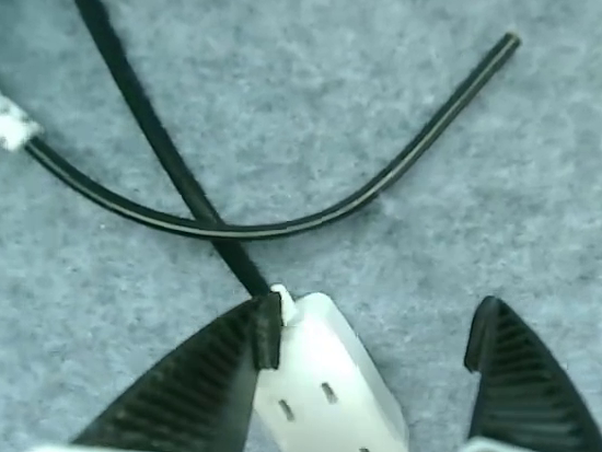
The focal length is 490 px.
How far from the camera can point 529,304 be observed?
13.1 cm

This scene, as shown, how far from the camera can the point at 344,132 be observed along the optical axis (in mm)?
111

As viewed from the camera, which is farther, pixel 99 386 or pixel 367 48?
pixel 99 386

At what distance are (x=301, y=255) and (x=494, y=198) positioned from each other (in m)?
0.05

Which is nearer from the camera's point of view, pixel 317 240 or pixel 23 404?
pixel 317 240

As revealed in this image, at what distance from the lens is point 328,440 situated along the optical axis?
13.4cm

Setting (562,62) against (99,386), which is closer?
(562,62)

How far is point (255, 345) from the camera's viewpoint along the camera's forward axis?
0.363 feet

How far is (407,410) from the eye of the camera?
15.0 cm

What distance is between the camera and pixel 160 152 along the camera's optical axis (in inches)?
4.47

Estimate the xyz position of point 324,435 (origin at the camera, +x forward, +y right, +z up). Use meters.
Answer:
(0.133, 0.006, -0.055)

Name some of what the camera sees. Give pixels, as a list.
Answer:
- thinner curved cord (284, 224)

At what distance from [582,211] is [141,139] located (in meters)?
0.11

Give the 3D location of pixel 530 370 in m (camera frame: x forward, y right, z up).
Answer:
(0.094, 0.044, -0.027)

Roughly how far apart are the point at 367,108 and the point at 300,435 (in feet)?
0.28

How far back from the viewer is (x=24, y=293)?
13.5 centimetres

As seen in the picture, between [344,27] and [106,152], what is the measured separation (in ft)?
0.20

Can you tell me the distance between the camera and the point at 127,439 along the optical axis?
8.1 centimetres
